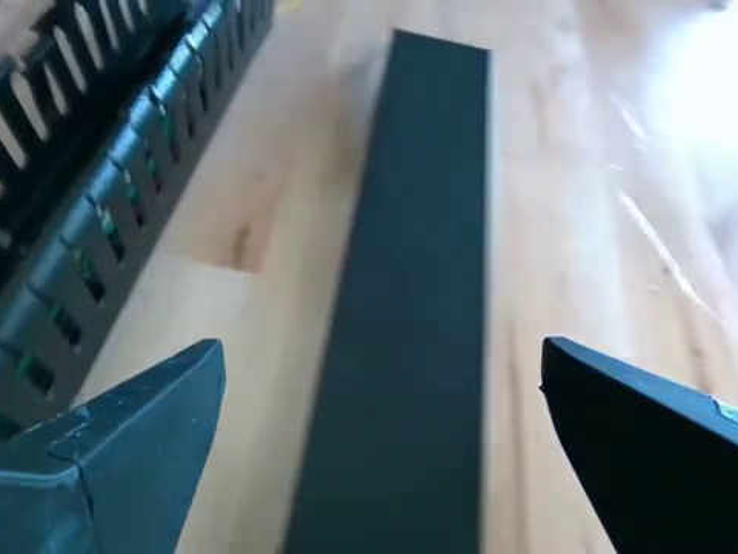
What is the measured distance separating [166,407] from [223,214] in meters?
0.117

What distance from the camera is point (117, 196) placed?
14.0cm

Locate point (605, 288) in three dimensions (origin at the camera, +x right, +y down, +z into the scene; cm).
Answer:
(8.7, 0.4, 18.8)

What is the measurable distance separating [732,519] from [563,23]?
28.9cm

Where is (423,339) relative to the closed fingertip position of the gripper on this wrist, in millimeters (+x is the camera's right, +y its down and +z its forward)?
(13, 2, 56)

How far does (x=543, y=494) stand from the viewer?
144mm

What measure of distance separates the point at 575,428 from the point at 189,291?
121 millimetres

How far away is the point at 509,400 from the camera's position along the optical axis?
0.158 m

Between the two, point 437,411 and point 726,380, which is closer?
point 437,411

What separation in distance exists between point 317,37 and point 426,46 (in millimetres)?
56

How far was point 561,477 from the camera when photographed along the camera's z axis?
0.485 ft

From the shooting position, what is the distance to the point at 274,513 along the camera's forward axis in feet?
0.429

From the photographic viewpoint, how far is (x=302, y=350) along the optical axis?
0.157 metres

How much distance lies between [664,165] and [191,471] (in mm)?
234

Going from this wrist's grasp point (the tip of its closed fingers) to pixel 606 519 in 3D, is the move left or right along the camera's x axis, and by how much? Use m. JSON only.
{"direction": "right", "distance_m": 0.036}

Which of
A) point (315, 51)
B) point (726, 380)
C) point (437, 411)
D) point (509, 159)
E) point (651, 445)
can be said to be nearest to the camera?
point (651, 445)

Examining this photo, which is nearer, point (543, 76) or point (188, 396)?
point (188, 396)

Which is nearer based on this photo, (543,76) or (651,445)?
(651,445)

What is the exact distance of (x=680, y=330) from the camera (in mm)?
183

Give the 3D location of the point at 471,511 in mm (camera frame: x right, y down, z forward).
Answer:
(28, 65, 139)

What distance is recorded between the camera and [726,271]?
201 mm

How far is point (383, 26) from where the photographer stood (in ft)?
0.857

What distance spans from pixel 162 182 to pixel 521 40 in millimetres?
208

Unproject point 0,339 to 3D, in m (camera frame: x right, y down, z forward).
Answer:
(-0.081, 0.014, 0.104)

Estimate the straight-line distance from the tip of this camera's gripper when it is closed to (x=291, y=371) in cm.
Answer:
5.3

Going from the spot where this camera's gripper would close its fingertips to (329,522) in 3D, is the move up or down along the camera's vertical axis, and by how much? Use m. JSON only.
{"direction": "down", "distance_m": 0.047}

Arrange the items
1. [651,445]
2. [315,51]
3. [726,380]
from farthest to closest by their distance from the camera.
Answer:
[315,51]
[726,380]
[651,445]
